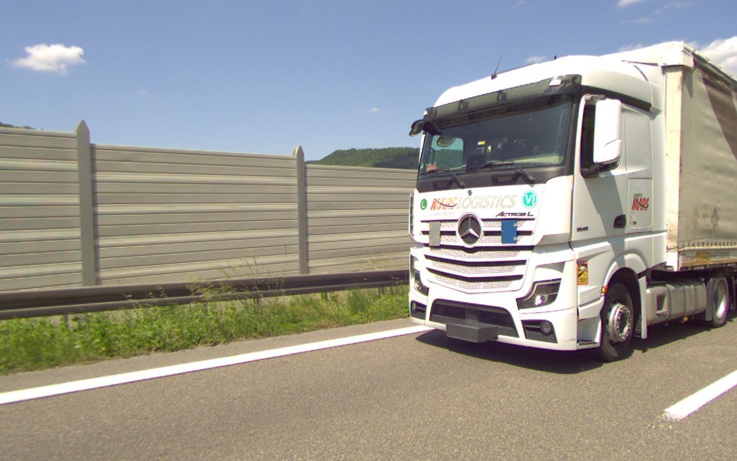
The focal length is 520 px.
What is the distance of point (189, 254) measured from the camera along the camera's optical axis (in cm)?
914

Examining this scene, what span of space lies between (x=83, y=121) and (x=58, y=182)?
38.4 inches

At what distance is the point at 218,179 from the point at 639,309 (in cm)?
705

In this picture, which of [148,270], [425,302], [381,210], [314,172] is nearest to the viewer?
[425,302]

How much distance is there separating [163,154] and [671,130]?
7888 mm

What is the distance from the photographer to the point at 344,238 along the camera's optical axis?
11.4 metres

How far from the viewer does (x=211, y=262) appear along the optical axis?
940 cm

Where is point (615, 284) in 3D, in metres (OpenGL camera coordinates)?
(2.93, -0.62, -6.21)

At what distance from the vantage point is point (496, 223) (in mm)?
6186

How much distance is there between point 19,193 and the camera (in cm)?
751

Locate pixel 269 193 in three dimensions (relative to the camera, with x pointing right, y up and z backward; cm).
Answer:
(-194, 70, -1020)

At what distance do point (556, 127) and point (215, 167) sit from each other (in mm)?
5840

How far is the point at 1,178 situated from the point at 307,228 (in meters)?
5.28

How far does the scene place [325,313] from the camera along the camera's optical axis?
8266 mm

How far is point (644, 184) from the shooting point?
6561 mm

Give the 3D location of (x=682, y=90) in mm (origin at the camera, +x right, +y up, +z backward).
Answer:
(4360, 1871, -7288)

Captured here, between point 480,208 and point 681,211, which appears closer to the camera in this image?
point 480,208

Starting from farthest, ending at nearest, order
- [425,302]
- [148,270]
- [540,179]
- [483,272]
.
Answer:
[148,270], [425,302], [483,272], [540,179]

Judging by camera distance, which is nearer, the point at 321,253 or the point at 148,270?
the point at 148,270

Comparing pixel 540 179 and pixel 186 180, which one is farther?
pixel 186 180

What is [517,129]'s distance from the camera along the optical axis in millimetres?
8168

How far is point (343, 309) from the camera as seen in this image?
28.4 feet

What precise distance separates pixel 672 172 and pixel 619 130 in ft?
7.48
